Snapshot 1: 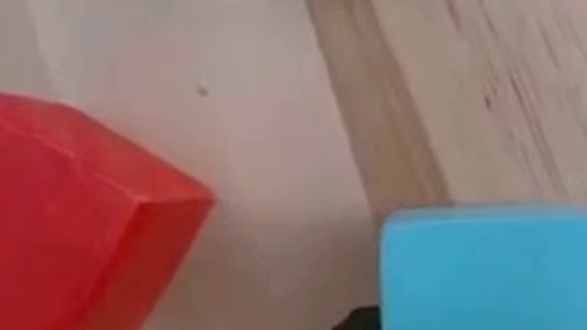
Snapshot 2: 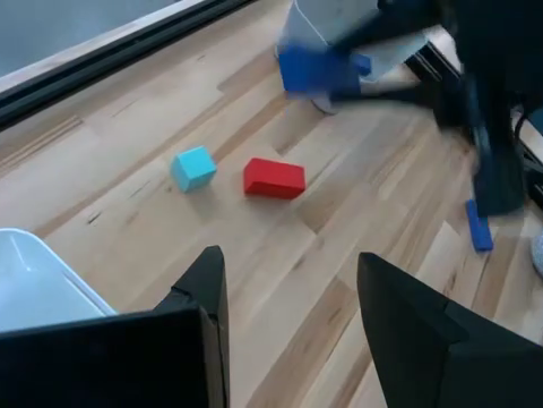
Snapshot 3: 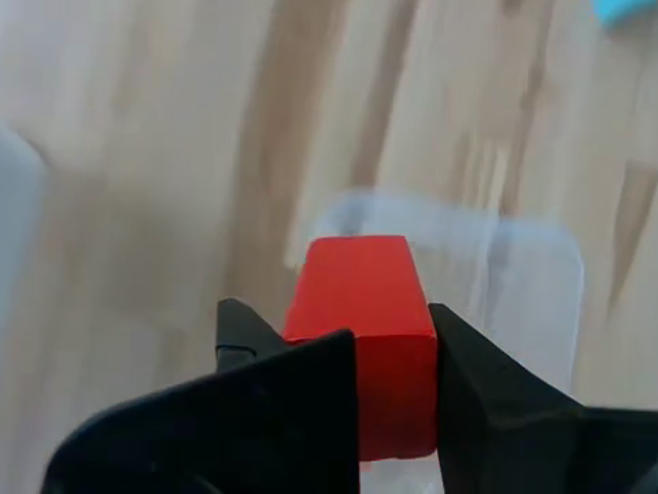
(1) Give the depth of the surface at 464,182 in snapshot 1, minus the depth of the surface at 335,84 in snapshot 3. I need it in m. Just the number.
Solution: -0.157
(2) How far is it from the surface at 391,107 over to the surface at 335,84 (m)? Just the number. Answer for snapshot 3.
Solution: 0.038
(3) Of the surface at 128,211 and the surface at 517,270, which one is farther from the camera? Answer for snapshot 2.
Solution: surface at 517,270
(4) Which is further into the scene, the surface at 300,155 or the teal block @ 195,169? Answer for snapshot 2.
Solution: surface at 300,155
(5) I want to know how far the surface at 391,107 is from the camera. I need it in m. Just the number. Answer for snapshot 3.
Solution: 0.281
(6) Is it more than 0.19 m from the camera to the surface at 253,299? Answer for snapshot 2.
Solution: yes
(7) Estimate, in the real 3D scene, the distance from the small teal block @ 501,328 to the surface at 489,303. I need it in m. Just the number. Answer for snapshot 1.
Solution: 0.003
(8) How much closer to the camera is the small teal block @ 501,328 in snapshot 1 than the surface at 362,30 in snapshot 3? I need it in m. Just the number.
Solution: 0.191
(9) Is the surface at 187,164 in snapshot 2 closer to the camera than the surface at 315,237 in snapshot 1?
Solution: no
